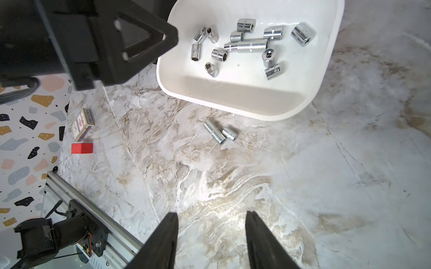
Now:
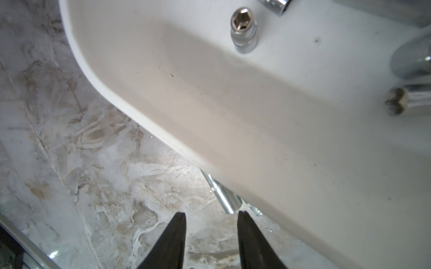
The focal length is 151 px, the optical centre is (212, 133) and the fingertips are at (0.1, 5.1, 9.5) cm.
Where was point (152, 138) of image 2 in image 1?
[183, 125]
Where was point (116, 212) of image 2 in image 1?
[167, 175]
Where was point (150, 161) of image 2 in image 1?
[183, 137]
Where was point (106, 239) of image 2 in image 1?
[161, 196]
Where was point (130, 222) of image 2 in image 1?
[174, 178]
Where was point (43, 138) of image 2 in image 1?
[130, 146]
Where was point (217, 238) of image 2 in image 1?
[220, 167]
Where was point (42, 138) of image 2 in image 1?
[129, 146]
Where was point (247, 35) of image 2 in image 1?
[210, 69]
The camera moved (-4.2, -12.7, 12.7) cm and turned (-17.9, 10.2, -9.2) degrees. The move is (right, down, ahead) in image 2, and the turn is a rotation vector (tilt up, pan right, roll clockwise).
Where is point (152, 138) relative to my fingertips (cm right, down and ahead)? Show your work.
In image 1: (183, 125)
Lens distortion: small
Corrected for the turn = (183, 125) rotated by (17.9, -10.2, 9.2) degrees = (156, 66)
Disparity in y = 66 − 138 = -72 px
Pixels from centre = 66 − 133 = -67 px
Depth = (focal length × move down − pixels from centre × move ahead) / disparity = (151 × (-12.7) − (-67) × 12.7) / (-72) = (-1917.7 − (-850.9)) / (-72) = -1066.8 / (-72) = 14.8 cm
Right of the camera ≈ -5.8 cm
Down from the camera ≈ 0.4 cm
From the fingertips = (right, down, depth) − fingertips = (-5.8, 0.4, 14.8) − (0.1, 5.1, 9.5) = (-5.9, -4.7, 5.3) cm
Between the fingers? no
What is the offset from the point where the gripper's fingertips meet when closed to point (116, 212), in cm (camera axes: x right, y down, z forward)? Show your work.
In image 1: (167, 175)
Lens distortion: small
Corrected for the turn = (167, 175) rotated by (17.9, -10.2, 9.2) degrees = (135, 118)
Disparity in y = 118 − 212 = -94 px
Pixels from centre = 118 − 133 = -15 px
Depth = (focal length × move down − pixels from centre × move ahead) / disparity = (151 × (-12.7) − (-15) × 12.7) / (-94) = (-1917.7 − (-190.5)) / (-94) = -1727.2 / (-94) = 18.4 cm
Right of the camera ≈ -11.7 cm
Down from the camera ≈ 9.0 cm
From the fingertips = (right, down, depth) − fingertips = (-11.7, 9.0, 18.4) − (0.1, 5.1, 9.5) = (-11.8, 3.9, 8.9) cm
Between the fingers? no
